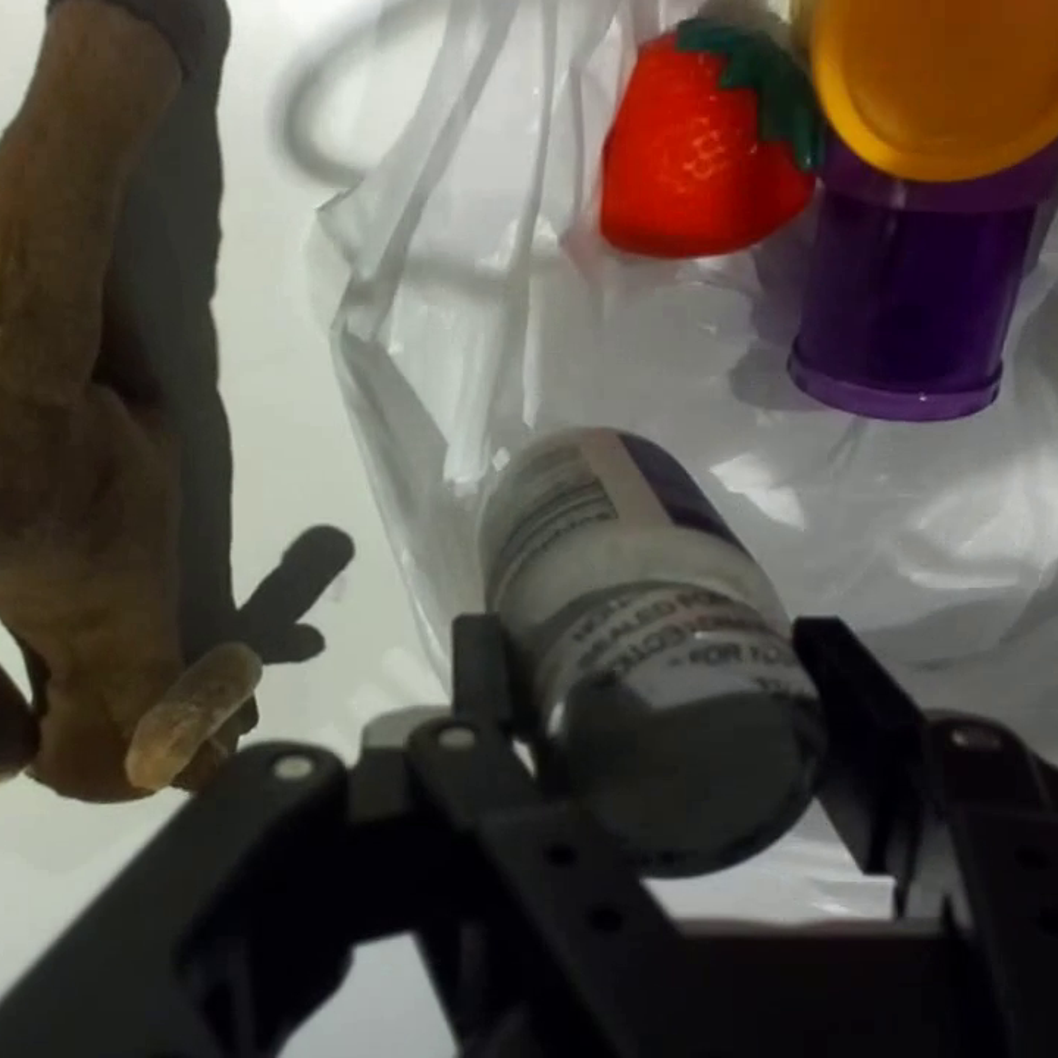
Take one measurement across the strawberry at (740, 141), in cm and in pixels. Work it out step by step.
Physical span ~ 4.1 cm
Opposite edges: (609, 135), (820, 145)
Span in pixels = sqrt((820 - 609)**2 + (145 - 135)**2) = 211 px
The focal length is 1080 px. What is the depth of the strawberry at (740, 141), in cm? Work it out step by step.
Depth = focal length * physical span / span in pixels = 1080 * 4.1 / 211 = 21.0 cm
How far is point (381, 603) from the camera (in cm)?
32.7
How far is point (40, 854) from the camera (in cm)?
40.7
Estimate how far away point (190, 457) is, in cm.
30.1
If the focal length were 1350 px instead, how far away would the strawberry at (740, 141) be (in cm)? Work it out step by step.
Depth = focal length * physical span / span in pixels = 1350 * 4.1 / 211 = 26.2 cm
